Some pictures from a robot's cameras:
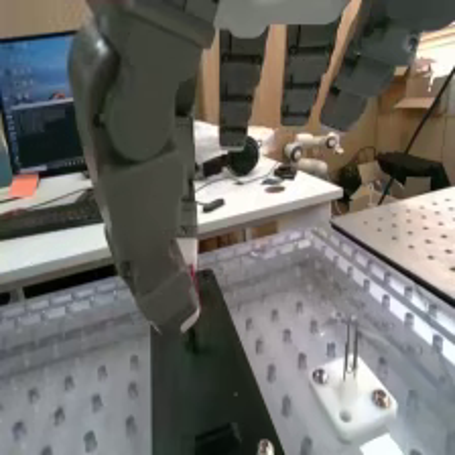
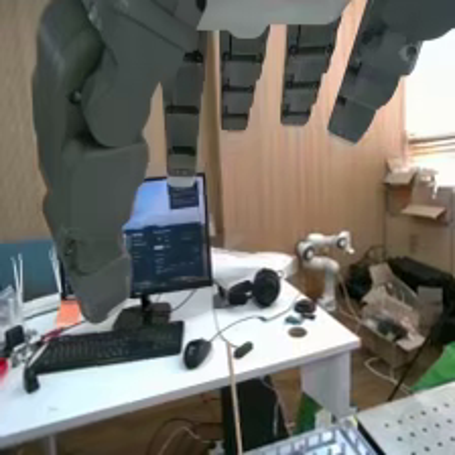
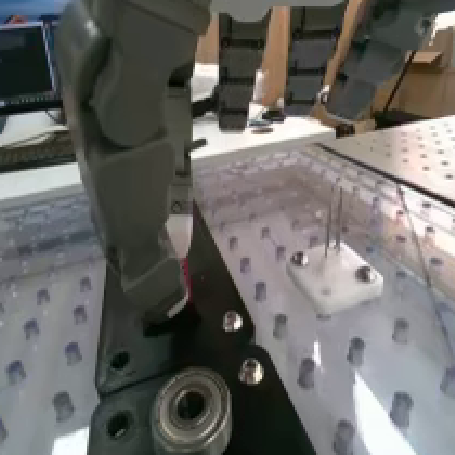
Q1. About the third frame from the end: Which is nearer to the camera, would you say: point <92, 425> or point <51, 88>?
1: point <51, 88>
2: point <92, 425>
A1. 2

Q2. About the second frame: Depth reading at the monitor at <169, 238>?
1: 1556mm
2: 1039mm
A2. 2

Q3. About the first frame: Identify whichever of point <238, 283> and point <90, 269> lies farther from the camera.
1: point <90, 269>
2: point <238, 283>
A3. 1

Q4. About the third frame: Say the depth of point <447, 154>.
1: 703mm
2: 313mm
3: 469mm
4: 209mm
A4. 2

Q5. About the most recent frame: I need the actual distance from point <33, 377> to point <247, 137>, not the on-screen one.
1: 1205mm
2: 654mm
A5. 2

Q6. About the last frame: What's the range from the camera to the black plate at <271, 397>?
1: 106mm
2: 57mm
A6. 1

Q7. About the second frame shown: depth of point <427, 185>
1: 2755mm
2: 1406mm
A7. 1

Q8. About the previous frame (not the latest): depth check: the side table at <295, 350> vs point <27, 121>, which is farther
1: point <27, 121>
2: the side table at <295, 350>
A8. 1

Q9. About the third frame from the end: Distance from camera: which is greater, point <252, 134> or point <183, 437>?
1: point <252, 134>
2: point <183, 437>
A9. 1

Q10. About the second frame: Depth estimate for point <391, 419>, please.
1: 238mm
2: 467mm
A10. 2

